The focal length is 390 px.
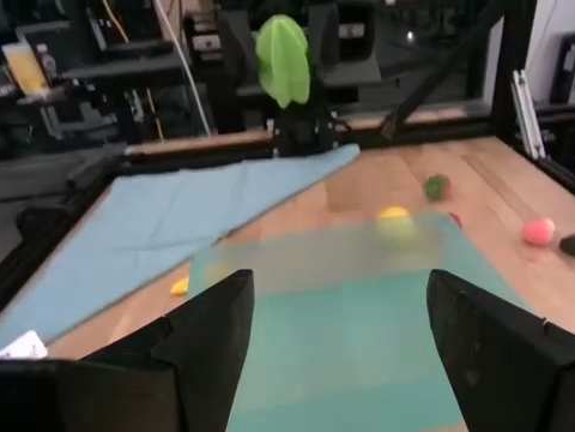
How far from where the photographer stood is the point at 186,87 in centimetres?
99.9

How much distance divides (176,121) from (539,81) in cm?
312.6

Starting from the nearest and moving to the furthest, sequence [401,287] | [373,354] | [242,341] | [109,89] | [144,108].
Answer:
[242,341] → [373,354] → [401,287] → [109,89] → [144,108]

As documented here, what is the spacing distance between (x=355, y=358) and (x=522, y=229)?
25.7cm

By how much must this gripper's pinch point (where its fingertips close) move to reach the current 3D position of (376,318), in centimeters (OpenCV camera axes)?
(6.8, 7.6, 25.2)

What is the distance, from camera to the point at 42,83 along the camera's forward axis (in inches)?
77.33

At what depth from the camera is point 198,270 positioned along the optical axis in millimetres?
369

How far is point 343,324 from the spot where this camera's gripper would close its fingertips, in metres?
0.27

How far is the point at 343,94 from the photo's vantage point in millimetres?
936

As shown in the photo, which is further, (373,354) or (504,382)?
(373,354)

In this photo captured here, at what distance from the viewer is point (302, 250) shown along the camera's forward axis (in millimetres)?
393

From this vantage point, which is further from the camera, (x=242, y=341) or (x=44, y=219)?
(x=44, y=219)

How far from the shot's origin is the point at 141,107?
2.70m

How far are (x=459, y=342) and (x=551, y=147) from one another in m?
0.78

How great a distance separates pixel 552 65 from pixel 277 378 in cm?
395.4

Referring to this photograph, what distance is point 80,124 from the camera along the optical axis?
2775 millimetres

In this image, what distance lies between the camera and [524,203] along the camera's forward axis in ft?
1.63

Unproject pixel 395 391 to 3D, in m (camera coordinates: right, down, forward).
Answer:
(0.084, 0.136, 0.293)

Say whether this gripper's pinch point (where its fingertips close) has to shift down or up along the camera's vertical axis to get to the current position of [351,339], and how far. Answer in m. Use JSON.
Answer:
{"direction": "down", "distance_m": 0.090}

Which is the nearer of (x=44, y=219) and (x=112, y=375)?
(x=112, y=375)

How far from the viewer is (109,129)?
2.81 m

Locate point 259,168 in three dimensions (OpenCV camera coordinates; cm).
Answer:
(-4.8, -8.2, 68.0)

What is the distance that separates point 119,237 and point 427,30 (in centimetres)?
372.1

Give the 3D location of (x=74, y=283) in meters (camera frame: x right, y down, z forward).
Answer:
(-0.251, 0.080, 0.468)

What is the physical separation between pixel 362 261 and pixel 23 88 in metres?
2.16

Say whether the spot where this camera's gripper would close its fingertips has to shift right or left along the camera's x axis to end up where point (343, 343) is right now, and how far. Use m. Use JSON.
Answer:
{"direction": "right", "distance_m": 0.034}

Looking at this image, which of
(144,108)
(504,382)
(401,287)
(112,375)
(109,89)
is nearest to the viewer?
(112,375)
